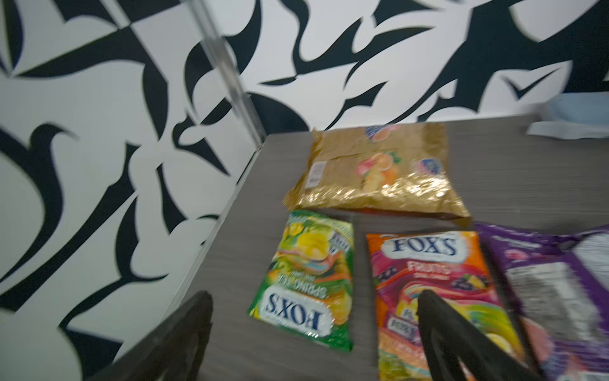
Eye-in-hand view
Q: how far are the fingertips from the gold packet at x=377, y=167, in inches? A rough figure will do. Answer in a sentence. From the fingertips, the distance to the gold packet at x=377, y=167 comes to 10 in.
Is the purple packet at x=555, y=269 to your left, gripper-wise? No
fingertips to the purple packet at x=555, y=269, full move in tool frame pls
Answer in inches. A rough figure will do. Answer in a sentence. In the gripper frame, the offset from the fingertips to the purple packet at x=555, y=269 is 10 in right, 4 in down and 4 in forward.
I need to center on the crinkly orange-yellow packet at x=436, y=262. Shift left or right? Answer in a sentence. To grasp the crinkly orange-yellow packet at x=436, y=262, the jaws have to slide right.
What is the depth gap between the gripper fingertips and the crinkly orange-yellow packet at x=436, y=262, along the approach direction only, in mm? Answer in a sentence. The crinkly orange-yellow packet at x=436, y=262 lies ahead of the gripper tips, along the gripper axis, by 124 mm.
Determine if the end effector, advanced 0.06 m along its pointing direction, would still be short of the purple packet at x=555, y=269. Yes
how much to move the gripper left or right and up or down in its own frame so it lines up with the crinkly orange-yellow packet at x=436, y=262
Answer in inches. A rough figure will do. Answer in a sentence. The sideways and vertical offset from the gripper's axis to the crinkly orange-yellow packet at x=436, y=262 is 6 in right and 4 in down.
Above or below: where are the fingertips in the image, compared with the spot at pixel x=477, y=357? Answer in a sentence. In the image, the fingertips are above the spot at pixel x=477, y=357.
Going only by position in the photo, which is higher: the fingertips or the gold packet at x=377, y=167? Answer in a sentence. The gold packet at x=377, y=167 is higher in the photo.
